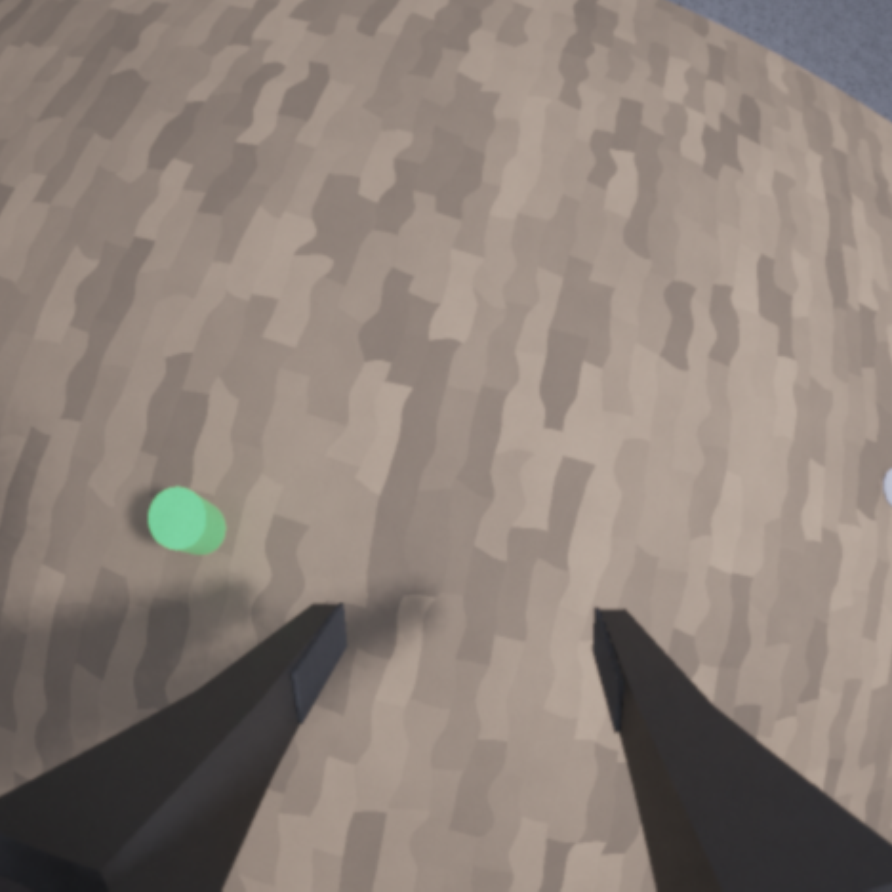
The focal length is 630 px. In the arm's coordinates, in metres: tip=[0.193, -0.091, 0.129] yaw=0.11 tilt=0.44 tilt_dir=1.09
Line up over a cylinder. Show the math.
Cylinder: at (185, 523)
Going straight down, the gripper lands at: (432, 617)
Gap right in the picture ≈ -0.084 m
Gap up in the picture ≈ 0.026 m
Picture right, in the arm's axes = (cos(yaw), sin(yaw)) = (cos(0.11), sin(0.11)) = (0.994, 0.110)
Picture up, in the arm's axes = (-sin(yaw), cos(yaw)) = (-0.110, 0.994)
Move = gap right · picture right + gap up · picture up = -0.084 · (0.994, 0.110) + 0.026 · (-0.110, 0.994) = (-0.086, 0.017) m
Goal = tip + move = (0.193, -0.091) + (-0.086, 0.017) = (0.107, -0.074) m
Distance to move = √((-0.086)² + 0.017²) = 0.088 m
Lined up before moving (within 0.02 m)? 0.088 ≥ 0.02, so no
